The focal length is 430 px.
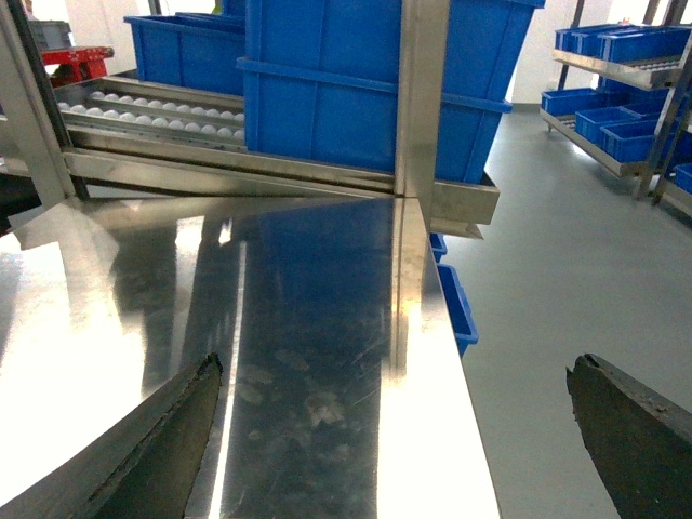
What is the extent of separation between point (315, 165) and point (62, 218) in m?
0.419

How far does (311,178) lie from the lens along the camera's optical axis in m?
0.782

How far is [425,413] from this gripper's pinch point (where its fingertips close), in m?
0.265

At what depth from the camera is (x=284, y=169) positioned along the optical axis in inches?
30.58

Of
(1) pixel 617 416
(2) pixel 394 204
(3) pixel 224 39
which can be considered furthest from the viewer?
(3) pixel 224 39

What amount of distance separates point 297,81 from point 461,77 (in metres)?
0.278

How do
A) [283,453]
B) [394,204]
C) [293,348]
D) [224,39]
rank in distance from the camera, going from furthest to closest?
1. [224,39]
2. [394,204]
3. [293,348]
4. [283,453]

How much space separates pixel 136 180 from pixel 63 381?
47.7 cm

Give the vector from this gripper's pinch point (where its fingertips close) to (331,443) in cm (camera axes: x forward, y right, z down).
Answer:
(21.9, -2.6, 10.7)

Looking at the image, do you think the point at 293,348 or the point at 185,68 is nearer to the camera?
the point at 293,348

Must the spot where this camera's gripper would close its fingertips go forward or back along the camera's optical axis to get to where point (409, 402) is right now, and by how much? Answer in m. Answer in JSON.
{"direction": "forward", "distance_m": 0.254}

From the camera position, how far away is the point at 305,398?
359 mm

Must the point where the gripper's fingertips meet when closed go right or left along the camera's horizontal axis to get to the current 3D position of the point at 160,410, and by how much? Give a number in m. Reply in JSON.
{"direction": "left", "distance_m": 0.045}

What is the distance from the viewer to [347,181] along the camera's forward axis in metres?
0.782

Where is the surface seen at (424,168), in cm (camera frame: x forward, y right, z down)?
(71.7, 11.6, -16.8)

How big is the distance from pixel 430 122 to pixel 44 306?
0.573 m

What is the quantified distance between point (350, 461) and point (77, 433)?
21.1 centimetres

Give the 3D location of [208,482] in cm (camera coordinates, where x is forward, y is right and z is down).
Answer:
(29.3, -10.0, 14.6)

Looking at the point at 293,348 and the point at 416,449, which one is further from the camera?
the point at 293,348

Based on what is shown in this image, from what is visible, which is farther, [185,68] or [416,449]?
[185,68]

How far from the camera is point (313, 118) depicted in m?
0.778

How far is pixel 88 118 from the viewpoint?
931 millimetres

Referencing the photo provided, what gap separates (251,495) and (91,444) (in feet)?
0.810

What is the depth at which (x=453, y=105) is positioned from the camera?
2.432ft

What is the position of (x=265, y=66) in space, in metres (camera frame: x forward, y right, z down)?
(0.726, -0.150, -0.343)

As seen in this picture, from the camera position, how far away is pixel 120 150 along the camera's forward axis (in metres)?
0.772

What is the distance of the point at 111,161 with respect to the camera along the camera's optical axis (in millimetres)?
738
